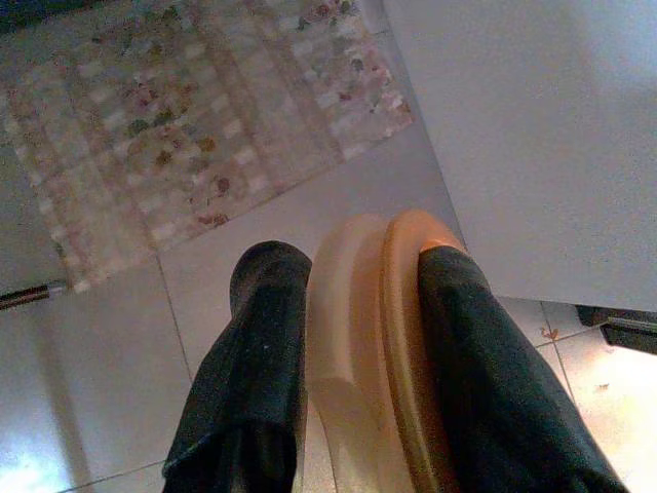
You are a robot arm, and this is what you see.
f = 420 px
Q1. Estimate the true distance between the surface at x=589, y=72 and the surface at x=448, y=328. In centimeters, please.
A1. Approximately 30.6 cm.

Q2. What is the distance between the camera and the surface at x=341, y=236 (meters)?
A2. Approximately 0.092 m.

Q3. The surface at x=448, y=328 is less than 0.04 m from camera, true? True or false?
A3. False.

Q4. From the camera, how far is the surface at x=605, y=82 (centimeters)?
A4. Approximately 27.8 cm.

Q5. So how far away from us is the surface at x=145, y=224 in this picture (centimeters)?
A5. Approximately 66.6 cm.

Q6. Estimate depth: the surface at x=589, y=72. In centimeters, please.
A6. Approximately 28.8 cm.

